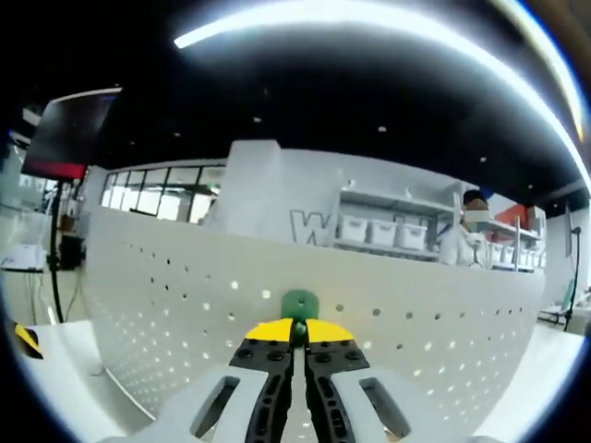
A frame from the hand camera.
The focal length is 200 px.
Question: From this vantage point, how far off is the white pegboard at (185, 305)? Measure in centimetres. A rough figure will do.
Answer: 14

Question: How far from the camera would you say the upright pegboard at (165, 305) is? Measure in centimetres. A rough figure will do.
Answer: 15

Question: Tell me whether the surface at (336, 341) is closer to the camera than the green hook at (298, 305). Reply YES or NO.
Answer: YES

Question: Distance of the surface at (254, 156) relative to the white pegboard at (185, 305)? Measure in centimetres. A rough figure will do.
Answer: 285

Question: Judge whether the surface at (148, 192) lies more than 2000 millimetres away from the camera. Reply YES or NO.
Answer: YES

